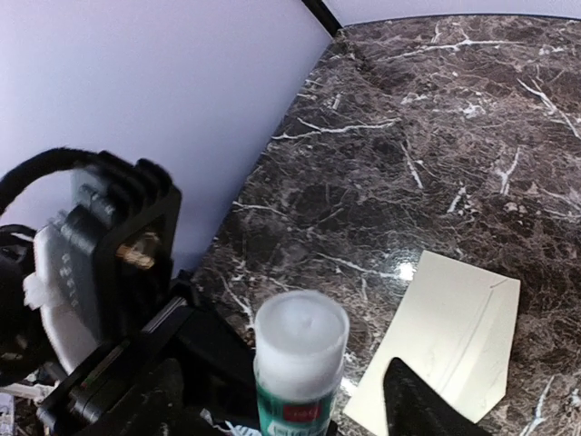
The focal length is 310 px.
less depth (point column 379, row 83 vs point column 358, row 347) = point column 358, row 347
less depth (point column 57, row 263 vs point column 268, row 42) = point column 57, row 263
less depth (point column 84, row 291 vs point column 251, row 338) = point column 84, row 291
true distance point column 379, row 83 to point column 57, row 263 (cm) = 56.3
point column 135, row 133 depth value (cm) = 51.9
